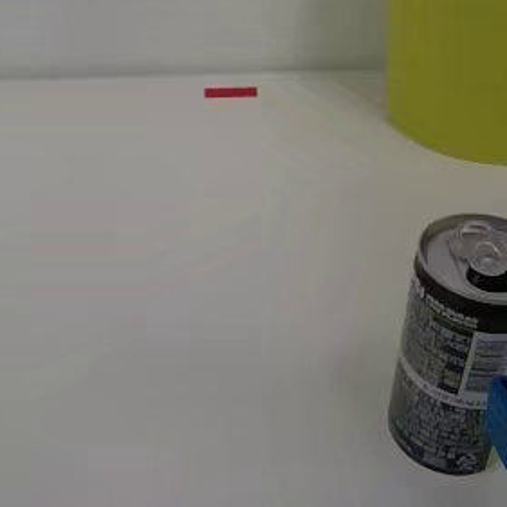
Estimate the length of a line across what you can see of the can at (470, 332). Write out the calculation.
True span ≈ 11.0 cm
Edges: (436, 470), (499, 218)
Span in pixels = √((499 - 436)² + (470 - 218)²) = 260 px
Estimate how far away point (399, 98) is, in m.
0.543
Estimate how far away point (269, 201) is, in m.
0.479
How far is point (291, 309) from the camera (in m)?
0.389
